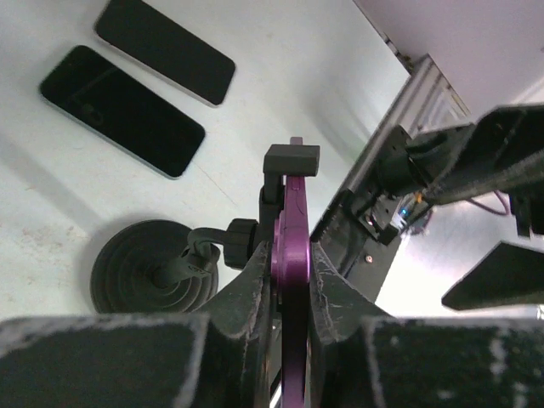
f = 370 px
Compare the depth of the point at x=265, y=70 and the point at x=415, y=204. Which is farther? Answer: The point at x=415, y=204.
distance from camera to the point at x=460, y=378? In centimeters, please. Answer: 2.9 cm.
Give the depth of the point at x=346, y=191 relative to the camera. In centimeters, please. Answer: 49.7 cm.
